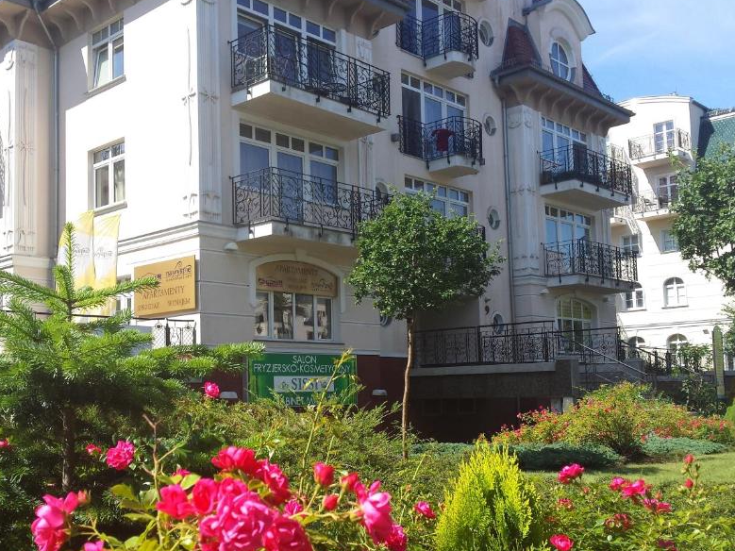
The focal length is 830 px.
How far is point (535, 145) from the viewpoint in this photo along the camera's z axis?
26.6m

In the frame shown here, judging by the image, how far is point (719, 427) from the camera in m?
17.9

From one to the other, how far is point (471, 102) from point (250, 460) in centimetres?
2356

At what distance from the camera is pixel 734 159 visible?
1374 centimetres

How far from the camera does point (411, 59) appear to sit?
23.3 metres

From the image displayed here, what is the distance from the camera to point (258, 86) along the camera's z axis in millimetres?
17783

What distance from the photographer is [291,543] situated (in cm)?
216

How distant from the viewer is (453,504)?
4.19 metres

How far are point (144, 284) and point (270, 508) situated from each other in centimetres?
337

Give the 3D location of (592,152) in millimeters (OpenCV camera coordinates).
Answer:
(7447, -4077, 28043)

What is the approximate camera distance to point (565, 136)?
28462mm

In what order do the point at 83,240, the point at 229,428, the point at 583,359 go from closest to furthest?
the point at 229,428, the point at 83,240, the point at 583,359

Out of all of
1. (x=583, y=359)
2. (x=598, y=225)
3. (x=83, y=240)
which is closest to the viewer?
(x=83, y=240)

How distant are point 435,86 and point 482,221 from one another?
4156 millimetres

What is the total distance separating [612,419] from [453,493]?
12.1m

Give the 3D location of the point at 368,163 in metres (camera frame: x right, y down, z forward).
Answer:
(0.02, -2.82, 21.13)

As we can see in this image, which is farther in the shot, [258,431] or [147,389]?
[258,431]

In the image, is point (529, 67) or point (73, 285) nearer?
point (73, 285)

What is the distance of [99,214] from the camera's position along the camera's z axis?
63.2ft

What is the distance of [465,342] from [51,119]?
12.5 meters

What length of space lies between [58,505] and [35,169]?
19709mm

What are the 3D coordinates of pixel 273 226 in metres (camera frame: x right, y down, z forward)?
(-1.96, -1.01, 17.32)

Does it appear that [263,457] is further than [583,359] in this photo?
No
